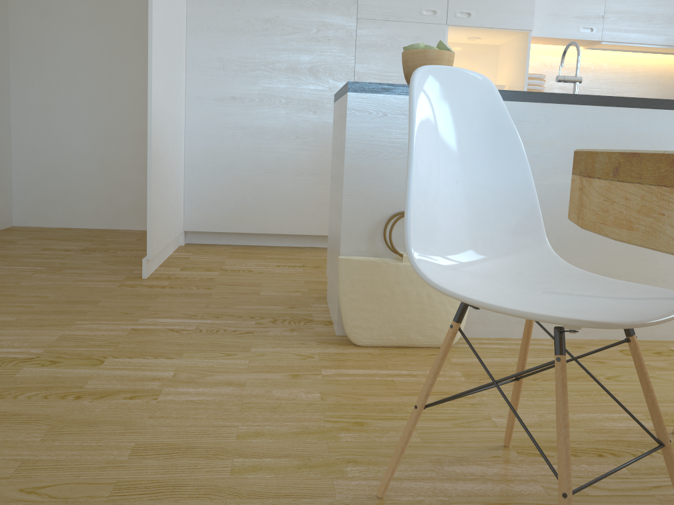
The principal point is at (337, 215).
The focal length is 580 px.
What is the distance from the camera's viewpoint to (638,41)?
166 inches

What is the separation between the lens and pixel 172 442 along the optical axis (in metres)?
1.39

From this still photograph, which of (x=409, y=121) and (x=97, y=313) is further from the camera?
(x=97, y=313)

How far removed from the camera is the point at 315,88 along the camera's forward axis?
3861mm

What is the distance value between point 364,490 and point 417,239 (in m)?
0.55

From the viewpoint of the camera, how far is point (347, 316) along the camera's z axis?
2.08 meters

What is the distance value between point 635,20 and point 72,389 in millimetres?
4305

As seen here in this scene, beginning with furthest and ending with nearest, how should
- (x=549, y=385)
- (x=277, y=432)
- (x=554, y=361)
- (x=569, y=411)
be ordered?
(x=549, y=385), (x=569, y=411), (x=277, y=432), (x=554, y=361)

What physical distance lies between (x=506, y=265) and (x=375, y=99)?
1.03 meters

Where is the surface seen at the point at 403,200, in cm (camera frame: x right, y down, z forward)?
(25, -6, 217)

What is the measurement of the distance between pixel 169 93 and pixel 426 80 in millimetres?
2386

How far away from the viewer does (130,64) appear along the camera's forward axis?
14.2ft

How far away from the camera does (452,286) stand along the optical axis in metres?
1.07

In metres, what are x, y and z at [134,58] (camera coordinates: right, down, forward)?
(-1.50, -1.16, 4.31)

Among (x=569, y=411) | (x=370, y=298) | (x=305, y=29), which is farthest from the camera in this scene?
(x=305, y=29)

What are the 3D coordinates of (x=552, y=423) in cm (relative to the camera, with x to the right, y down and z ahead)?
(58, 56, 157)

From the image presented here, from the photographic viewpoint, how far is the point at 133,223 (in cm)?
446

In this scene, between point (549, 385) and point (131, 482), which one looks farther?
point (549, 385)

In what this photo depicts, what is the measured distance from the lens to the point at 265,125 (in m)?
3.86

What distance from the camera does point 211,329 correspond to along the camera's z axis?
2.22 metres

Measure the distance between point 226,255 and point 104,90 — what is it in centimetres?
170

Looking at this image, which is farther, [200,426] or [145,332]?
[145,332]

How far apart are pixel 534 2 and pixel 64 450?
3.79 m
